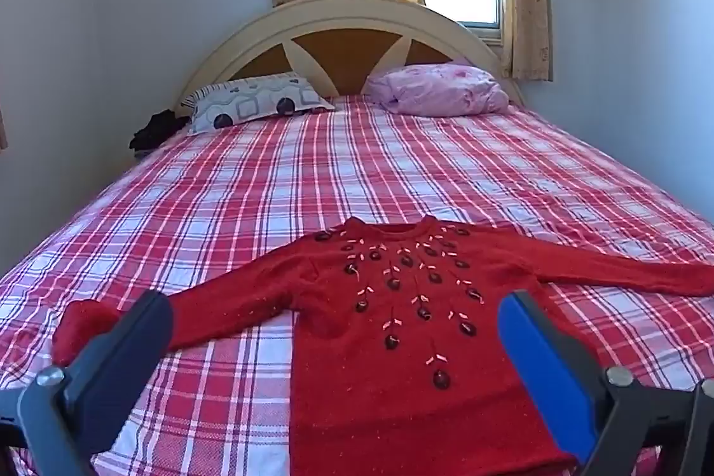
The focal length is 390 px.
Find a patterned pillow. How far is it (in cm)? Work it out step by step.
Position in the image: (219, 105)
Endpoints: (192, 111), (314, 89)
Span in the image = √((314 − 192)² + (111 − 89)²) = 124 px
Physical span ≈ 53.7 cm
Distance = focal length × physical span / span in the image = 390 × 53.7 / 124 = 168.9 cm
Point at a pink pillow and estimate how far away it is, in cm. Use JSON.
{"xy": [452, 88], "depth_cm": 159.0}
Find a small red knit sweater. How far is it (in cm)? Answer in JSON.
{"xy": [409, 401], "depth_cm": 36.1}
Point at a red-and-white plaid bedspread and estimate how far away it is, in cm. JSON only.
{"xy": [198, 464], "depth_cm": 29.3}
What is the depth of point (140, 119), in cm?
210.6
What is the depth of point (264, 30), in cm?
191.2
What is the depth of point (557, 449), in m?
0.266
